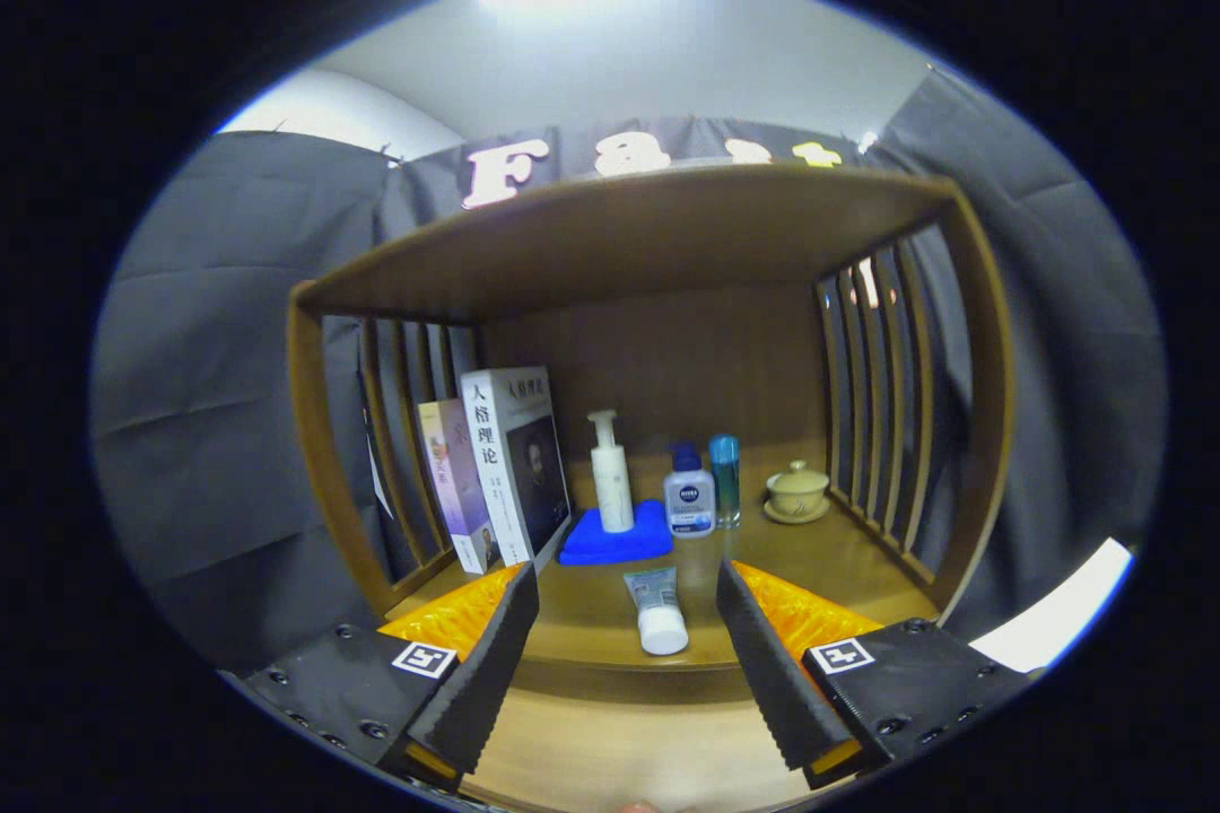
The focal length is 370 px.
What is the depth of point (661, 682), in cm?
22.1
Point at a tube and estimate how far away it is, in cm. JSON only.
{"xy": [661, 634], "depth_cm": 23.5}
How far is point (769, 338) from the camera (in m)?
0.497
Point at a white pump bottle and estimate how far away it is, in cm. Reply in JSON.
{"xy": [610, 472], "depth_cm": 45.0}
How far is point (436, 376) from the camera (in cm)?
43.6
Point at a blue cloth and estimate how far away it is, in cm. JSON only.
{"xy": [591, 545], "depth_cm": 40.9}
